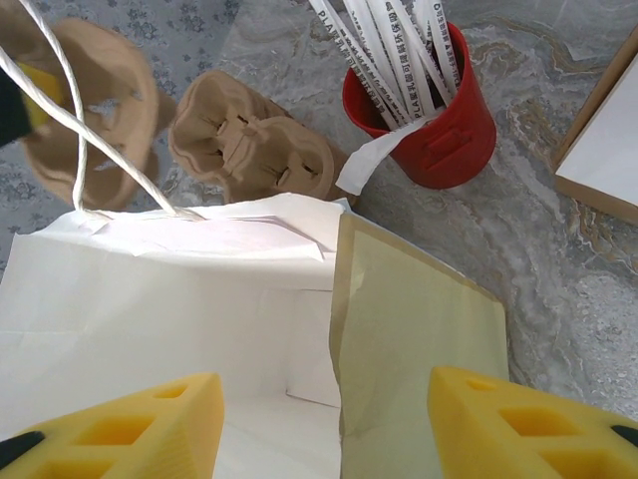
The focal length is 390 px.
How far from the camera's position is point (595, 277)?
0.937 ft

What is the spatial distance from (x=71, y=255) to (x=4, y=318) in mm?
45

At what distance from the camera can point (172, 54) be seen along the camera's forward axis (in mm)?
630

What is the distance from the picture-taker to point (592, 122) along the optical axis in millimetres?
262

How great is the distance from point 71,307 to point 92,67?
14.5 cm

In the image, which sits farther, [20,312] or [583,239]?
[583,239]

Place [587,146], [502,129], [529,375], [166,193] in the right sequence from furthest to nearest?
[166,193] > [502,129] > [529,375] > [587,146]

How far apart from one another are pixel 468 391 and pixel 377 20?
281mm

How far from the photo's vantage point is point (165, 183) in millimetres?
619

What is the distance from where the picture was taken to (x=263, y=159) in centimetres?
37.4

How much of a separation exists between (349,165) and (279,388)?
254 mm

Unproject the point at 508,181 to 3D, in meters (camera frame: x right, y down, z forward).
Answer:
(0.163, -0.051, 0.334)

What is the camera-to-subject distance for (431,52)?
0.961 ft

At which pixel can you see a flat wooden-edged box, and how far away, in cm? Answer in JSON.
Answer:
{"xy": [603, 150], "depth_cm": 25.3}

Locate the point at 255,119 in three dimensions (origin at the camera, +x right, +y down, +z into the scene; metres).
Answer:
(-0.061, -0.114, 0.368)

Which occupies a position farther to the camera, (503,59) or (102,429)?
(503,59)

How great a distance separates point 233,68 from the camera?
0.59 meters

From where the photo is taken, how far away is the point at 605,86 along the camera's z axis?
10.38 inches
